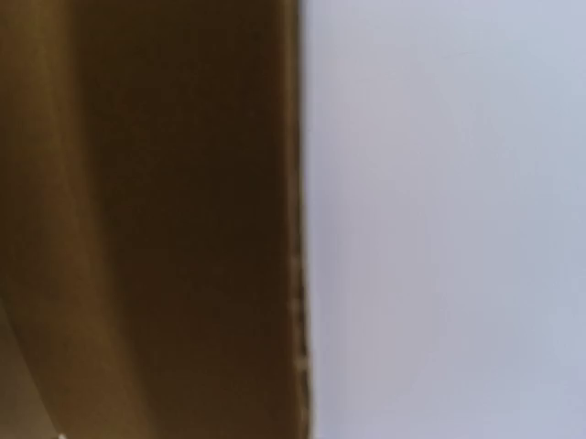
Along the camera's viewing axis, the surface at <314, 27> is 50.5 centimetres out.
The z-distance from the camera to the surface at <519, 173> is 48.9 centimetres.
Of the surface at <521, 326> and the surface at <514, 112>, the one sitting further away is the surface at <521, 326>.
The Euclidean distance from the surface at <314, 27> to the surface at <514, 112> measures 24.0 centimetres.
